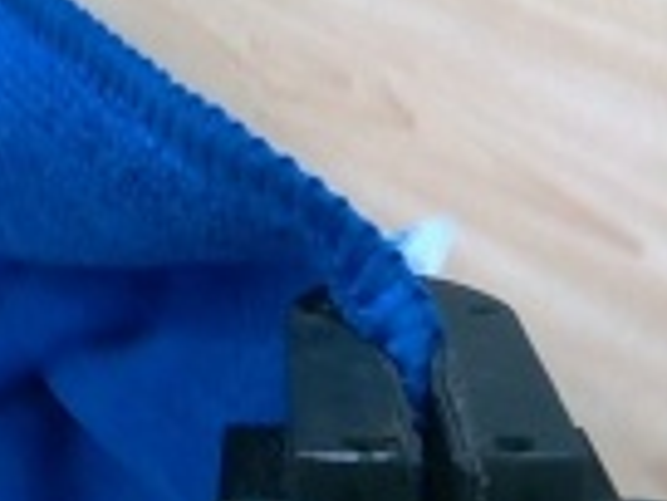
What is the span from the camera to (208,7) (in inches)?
13.30

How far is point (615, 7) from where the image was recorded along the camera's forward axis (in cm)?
34.0

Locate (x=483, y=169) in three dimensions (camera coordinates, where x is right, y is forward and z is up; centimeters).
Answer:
(4.0, 28.8, 2.1)

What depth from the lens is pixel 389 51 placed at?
324 mm

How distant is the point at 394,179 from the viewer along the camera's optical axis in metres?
0.285

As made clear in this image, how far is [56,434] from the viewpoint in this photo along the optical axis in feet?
0.729

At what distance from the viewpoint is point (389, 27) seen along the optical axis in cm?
33.2

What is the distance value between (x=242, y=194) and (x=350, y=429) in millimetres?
37

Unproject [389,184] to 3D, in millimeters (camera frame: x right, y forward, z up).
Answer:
(15, 284, 17)

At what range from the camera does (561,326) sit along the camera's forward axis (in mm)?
251

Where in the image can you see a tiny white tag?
(429,248)

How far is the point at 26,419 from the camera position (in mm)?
219
